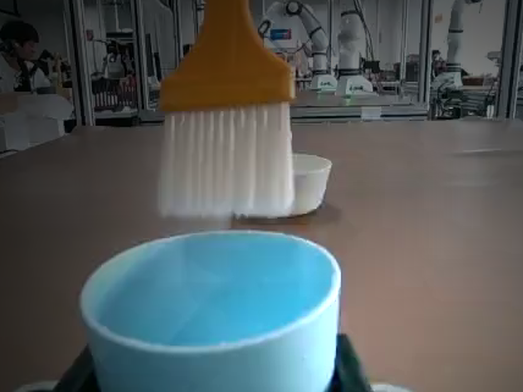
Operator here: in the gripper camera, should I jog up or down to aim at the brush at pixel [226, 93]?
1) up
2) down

1)

